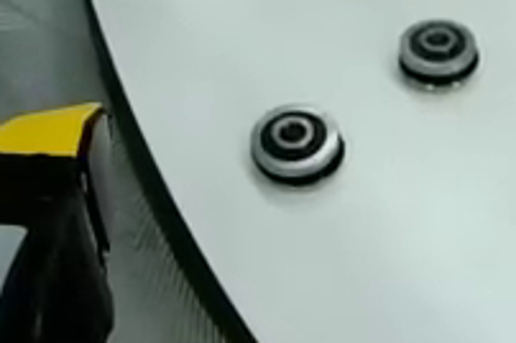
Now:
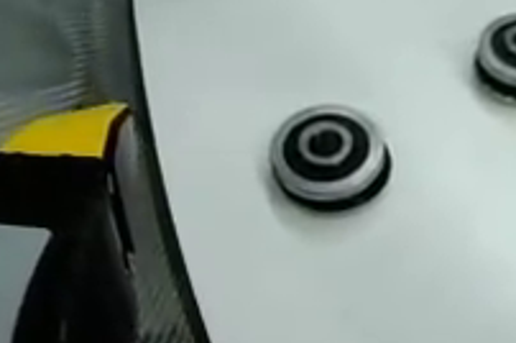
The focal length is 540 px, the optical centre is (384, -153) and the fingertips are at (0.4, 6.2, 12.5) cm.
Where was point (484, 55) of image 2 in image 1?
[404, 53]
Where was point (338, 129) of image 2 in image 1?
[301, 121]
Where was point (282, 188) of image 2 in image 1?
[261, 168]
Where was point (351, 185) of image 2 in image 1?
[315, 163]
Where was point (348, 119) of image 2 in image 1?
[308, 113]
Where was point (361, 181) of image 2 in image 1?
[322, 159]
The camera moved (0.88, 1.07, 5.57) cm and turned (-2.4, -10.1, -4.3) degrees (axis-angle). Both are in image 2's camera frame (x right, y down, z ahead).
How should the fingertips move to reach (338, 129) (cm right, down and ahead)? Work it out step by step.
In image 1: (301, 121)
Lens distortion: noticeable, but triangulation still works here
Corrected for the turn = (301, 121) rotated by (2.4, 10.1, 4.3) degrees = (379, 86)
Disparity in y = 86 - 129 = -43 px
Pixels from centre = 86 - (-153) = 239 px
Depth = (focal length * move down - pixels from centre * move ahead) / disparity = (540 * 1.07 - 239 * 5.57) / (-43) = (577.8 - 1331.23) / (-43) = -753.43 / (-43) = 17.5 cm
Right of the camera ~ -1.7 cm
Down from the camera ~ 10.1 cm
From the fingertips = (right, down, depth) - fingertips = (-1.7, 10.1, 17.5) - (0.4, 6.2, 12.5) = (-2.1, 3.9, 5.0) cm
Between the fingers? no
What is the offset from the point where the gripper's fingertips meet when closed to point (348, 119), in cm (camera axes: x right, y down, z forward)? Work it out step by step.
In image 1: (308, 113)
Lens distortion: too large to triangulate
Depth ~ 18.3 cm
Right of the camera ~ -1.3 cm
Down from the camera ~ 10.1 cm
From the fingertips = (right, down, depth) - fingertips = (-1.3, 10.1, 18.3) - (0.4, 6.2, 12.5) = (-1.7, 3.9, 5.8) cm
Between the fingers? no
